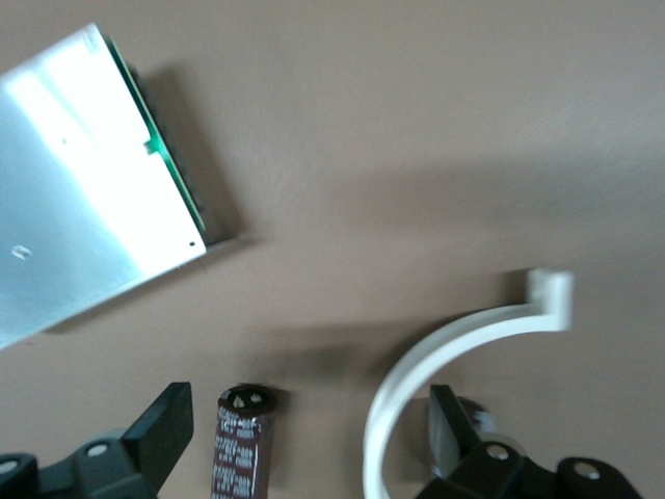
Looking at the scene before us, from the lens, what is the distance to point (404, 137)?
0.193 m

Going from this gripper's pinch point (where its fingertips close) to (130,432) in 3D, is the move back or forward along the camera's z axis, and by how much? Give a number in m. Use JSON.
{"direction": "back", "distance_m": 0.048}

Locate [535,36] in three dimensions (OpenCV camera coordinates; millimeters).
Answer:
(91, -99, 182)

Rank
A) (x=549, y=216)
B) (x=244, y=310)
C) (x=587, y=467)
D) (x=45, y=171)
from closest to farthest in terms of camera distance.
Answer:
(x=587, y=467), (x=45, y=171), (x=549, y=216), (x=244, y=310)

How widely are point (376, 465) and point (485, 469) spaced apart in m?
0.110

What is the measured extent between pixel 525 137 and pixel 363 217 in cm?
8.5

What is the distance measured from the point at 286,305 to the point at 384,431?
0.259 feet

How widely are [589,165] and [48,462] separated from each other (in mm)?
339

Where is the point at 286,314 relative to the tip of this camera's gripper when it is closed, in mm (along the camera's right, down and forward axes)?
(-16, -30, 48)

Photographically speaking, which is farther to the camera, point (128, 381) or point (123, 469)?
point (128, 381)

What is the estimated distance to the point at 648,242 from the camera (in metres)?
0.191

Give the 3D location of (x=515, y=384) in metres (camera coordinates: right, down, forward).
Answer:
(0.093, 0.067, 0.207)

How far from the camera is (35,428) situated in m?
0.236

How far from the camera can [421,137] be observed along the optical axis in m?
0.193

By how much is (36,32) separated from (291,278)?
17.6 cm

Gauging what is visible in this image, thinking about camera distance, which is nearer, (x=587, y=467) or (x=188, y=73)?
(x=587, y=467)

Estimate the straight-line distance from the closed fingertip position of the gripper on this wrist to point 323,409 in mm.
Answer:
59

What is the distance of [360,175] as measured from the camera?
0.198m

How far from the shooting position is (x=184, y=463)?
23.2 centimetres

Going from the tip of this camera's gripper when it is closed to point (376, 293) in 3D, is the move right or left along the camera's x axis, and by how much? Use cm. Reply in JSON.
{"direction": "right", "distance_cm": 3.1}

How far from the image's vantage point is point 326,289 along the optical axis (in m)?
0.208

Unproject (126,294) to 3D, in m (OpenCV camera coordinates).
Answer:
(-0.114, 0.022, 0.218)

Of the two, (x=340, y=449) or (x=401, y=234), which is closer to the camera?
(x=401, y=234)

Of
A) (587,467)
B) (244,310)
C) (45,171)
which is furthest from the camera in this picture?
(244,310)

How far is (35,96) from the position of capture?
16.5cm

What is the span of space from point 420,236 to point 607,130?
98 mm

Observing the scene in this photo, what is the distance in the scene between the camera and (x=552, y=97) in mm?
185
